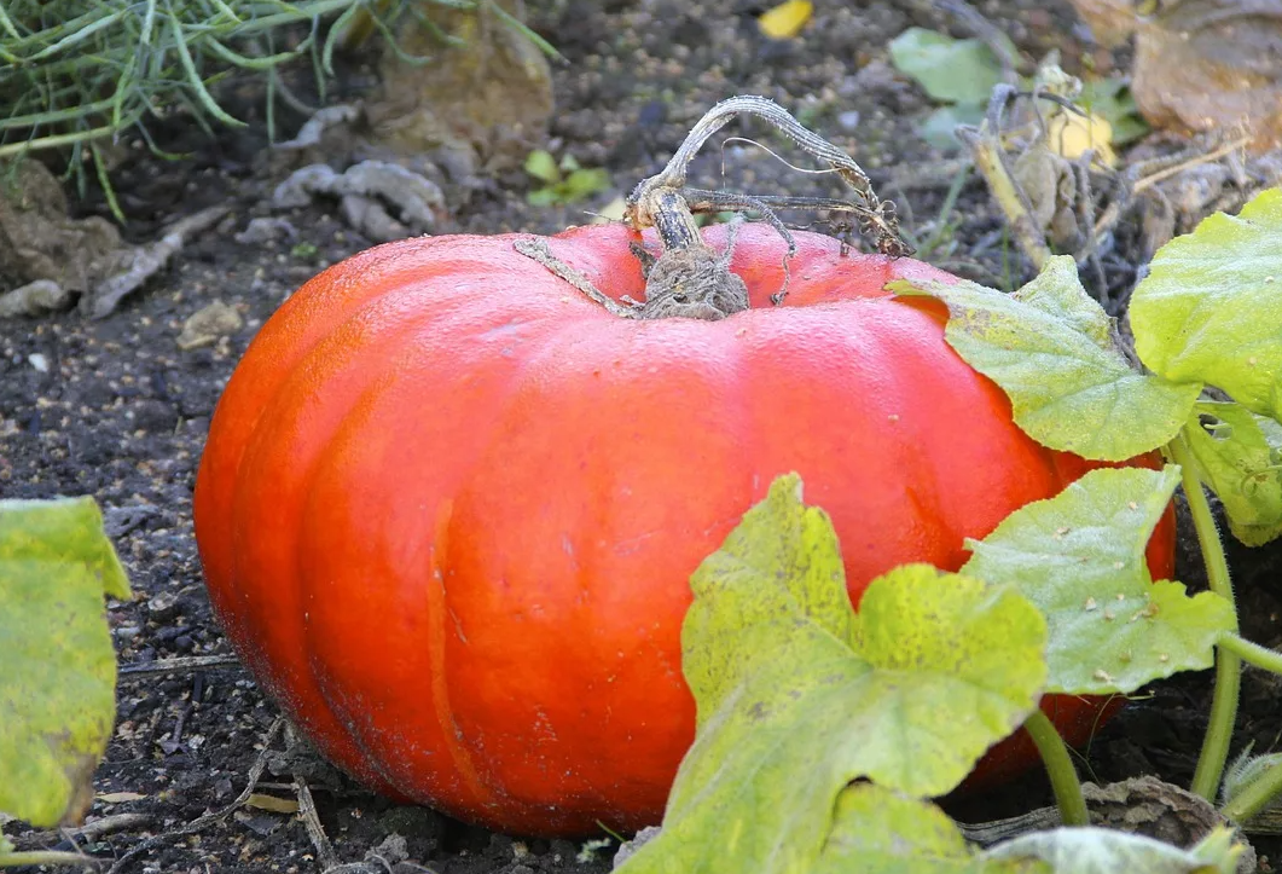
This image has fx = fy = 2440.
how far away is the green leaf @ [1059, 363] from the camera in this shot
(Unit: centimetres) Roughly 82.0 cm
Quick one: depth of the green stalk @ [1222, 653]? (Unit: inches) Roughly 31.4 in
